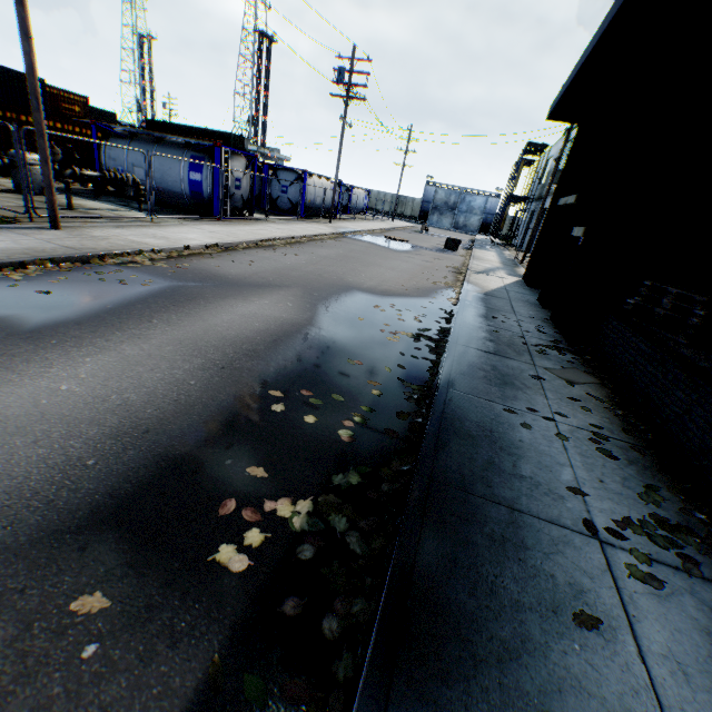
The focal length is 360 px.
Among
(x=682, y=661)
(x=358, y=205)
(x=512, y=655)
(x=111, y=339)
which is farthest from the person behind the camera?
(x=358, y=205)

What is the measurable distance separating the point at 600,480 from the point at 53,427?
509cm

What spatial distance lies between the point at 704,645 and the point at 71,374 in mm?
5709

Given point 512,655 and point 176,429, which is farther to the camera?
point 176,429

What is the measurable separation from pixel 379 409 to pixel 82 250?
7.54m

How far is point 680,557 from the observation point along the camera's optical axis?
2.76 m

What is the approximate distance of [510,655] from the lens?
1927mm

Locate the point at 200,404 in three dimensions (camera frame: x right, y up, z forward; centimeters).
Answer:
(-166, -52, 380)

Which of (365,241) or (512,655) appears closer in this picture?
(512,655)

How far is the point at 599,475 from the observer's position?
11.7 ft

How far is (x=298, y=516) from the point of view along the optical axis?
2.72m

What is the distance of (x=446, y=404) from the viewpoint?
4.33 m

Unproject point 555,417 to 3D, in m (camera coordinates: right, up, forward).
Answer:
(2.54, -0.78, 4.52)

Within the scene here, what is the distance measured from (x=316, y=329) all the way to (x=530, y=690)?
5.31 meters

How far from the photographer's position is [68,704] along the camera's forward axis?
1607mm

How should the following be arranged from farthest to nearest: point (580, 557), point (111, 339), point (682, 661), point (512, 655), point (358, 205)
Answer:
point (358, 205) > point (111, 339) > point (580, 557) > point (682, 661) > point (512, 655)

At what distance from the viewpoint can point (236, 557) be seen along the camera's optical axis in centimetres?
235

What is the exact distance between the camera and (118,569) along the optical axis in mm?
2164

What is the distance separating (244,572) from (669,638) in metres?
2.65

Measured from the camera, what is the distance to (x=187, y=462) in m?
3.03

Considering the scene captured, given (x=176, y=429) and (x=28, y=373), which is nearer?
(x=176, y=429)

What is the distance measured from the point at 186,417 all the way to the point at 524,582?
3178mm

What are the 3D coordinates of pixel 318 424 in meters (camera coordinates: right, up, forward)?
(-0.40, -0.74, 3.84)
